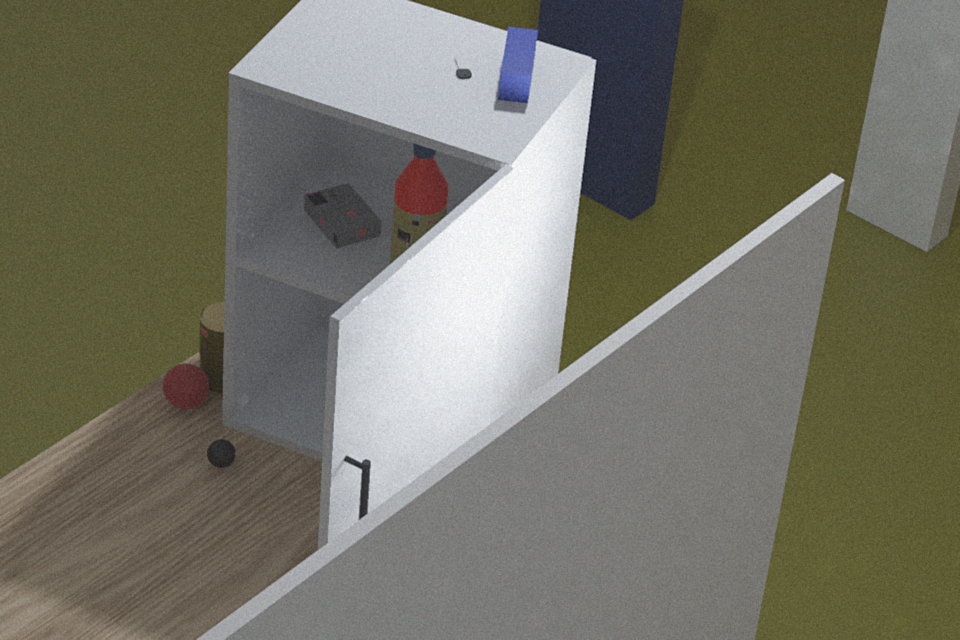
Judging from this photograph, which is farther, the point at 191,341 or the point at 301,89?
the point at 191,341

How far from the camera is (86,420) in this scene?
16.724 ft

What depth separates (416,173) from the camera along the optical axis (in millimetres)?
3494

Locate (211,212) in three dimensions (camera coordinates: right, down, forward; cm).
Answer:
(-55.9, -22.4, 563.2)

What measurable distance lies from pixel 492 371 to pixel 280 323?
45.3 cm

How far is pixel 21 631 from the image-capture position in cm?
348.4

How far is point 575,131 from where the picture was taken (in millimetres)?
3555

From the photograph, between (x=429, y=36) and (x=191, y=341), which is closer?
(x=429, y=36)

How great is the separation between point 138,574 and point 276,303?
46.6 cm

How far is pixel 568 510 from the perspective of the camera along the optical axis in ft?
10.640

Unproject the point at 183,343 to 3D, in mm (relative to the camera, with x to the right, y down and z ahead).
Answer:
(-581, 46, 5295)

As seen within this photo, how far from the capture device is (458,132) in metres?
3.386

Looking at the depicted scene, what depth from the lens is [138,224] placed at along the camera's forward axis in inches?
219.75

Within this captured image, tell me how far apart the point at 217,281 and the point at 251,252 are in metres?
1.829

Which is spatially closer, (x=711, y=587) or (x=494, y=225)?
(x=494, y=225)

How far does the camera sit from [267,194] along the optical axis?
3.663m

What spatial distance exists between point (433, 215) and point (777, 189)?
95.92 inches
